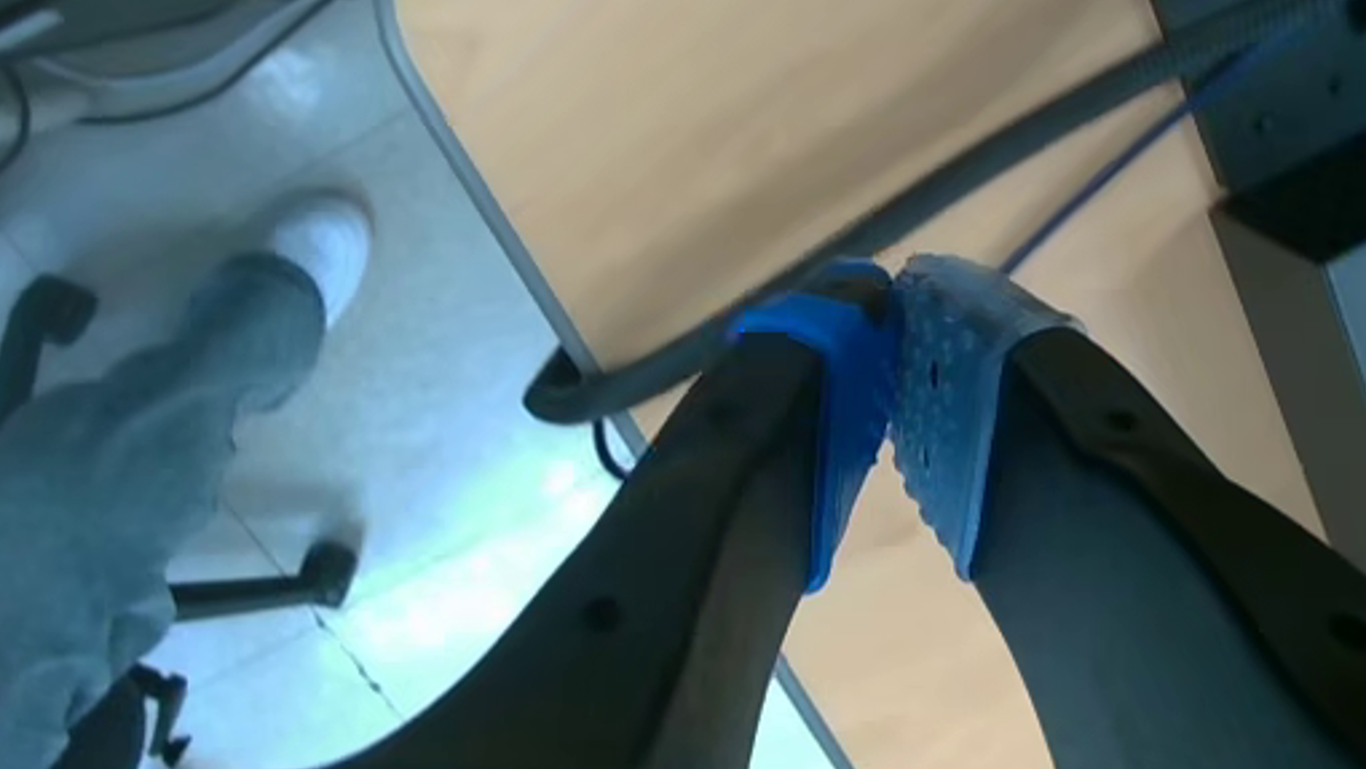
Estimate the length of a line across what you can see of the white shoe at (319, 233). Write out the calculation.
True span ~ 10.0 cm
Opposite edges: (296, 203), (359, 283)
Span in pixels = sqrt((359 - 296)**2 + (283 - 203)**2) = 102 px
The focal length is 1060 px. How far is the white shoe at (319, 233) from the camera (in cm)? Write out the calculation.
Depth = focal length * true span / span in pixels = 1060 * 10.0 / 102 = 103.9 cm
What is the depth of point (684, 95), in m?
0.36
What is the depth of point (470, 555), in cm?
118.7
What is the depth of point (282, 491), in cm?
114.4
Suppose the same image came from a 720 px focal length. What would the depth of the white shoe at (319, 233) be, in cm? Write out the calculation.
Depth = focal length * true span / span in pixels = 720 * 10.0 / 102 = 70.6 cm
